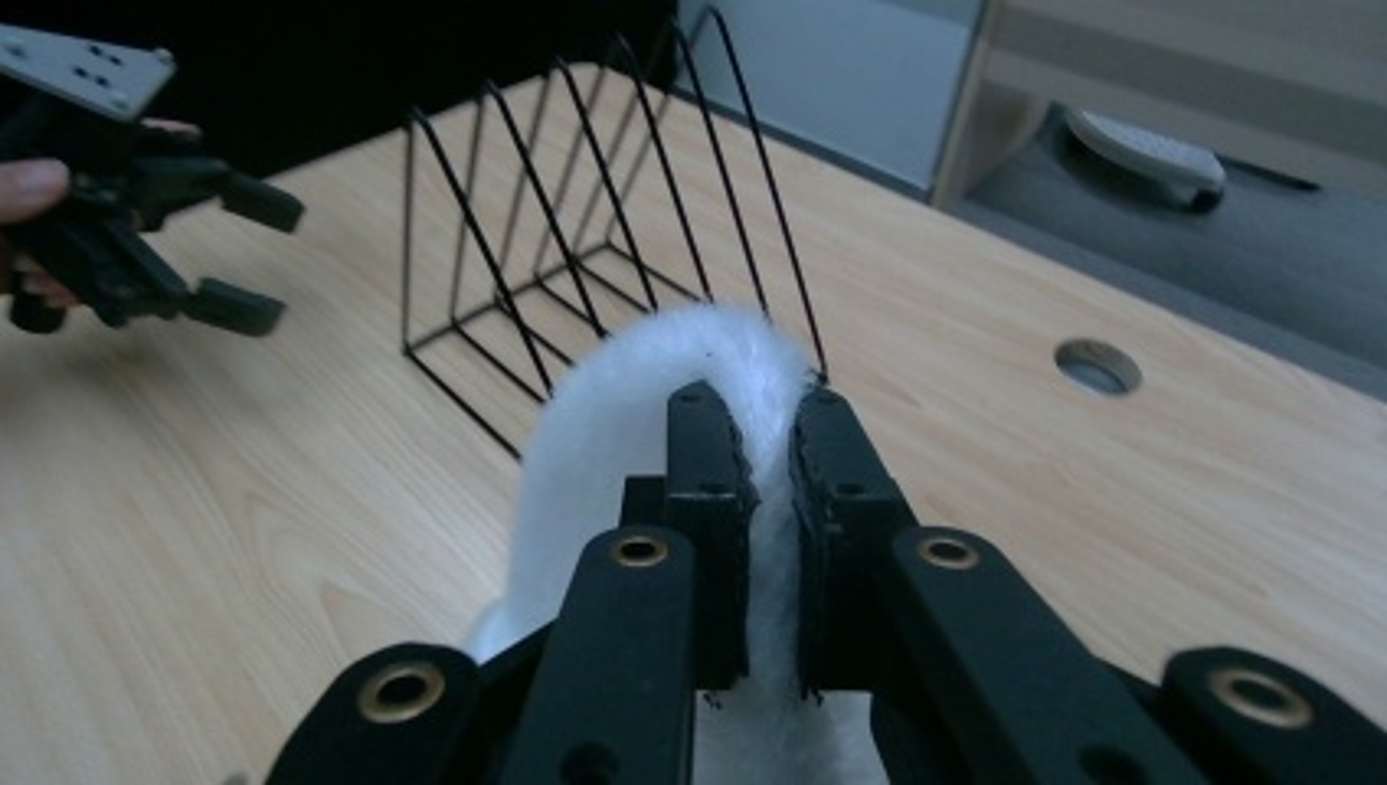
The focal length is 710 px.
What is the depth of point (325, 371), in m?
0.41
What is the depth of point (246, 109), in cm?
131.8
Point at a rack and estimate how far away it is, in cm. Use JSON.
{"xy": [593, 230], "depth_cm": 50.6}
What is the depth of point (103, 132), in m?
0.34
